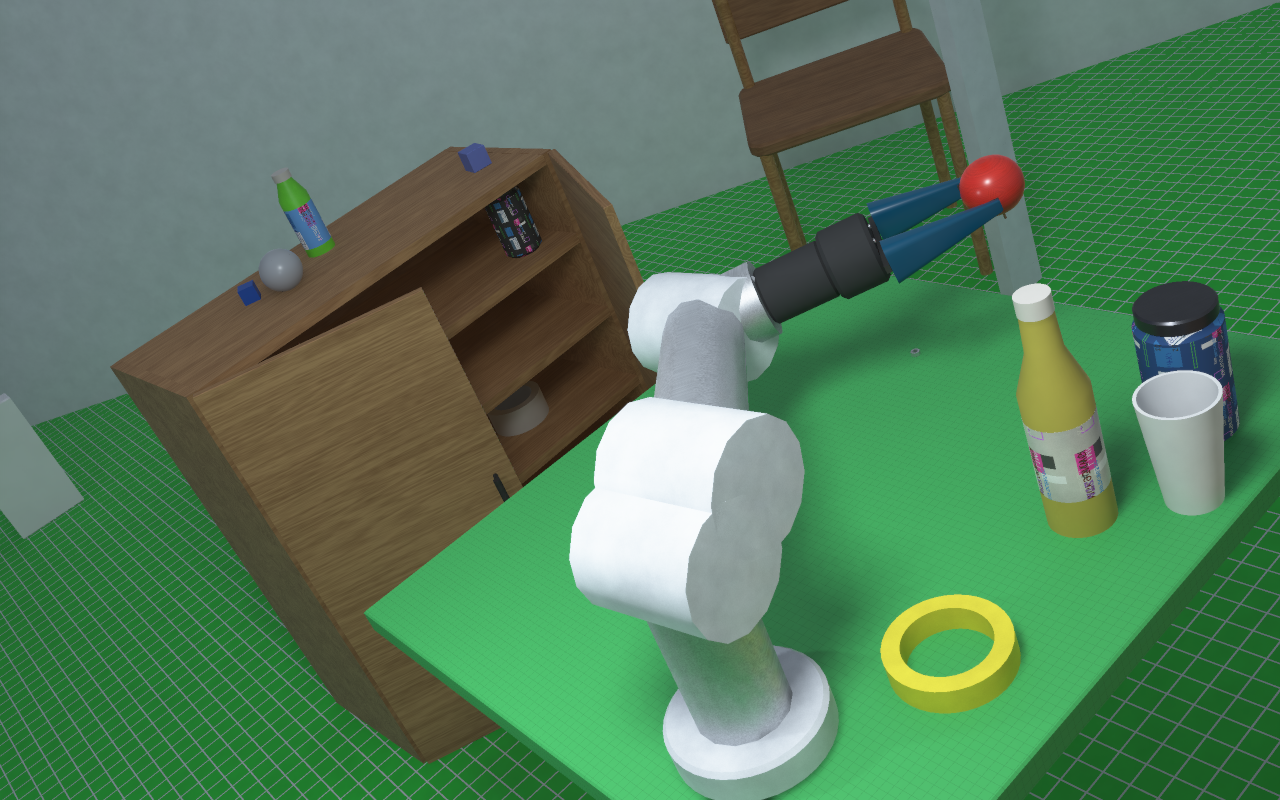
1. The spot at (981,410) or the bottle at (1061,423), farther from camera? Tell me briefly.
The spot at (981,410) is more distant.
2. I'd like the distance from the camera to the spot at (893,171). Round it. Tell me briefly.
3.4 meters, roughly.
3. 1.4 meters: is the cup at (1184,439) farther than that from the camera? True or false?
false
4. So how far away from us is the spot at (1253,711) in this picture? Round it. Tell me briefly.
It's about 1.6 meters away.
5. Quick one: depth of the spot at (740,757)? Round it. Tell me briefly.
It's about 1.0 meters away.
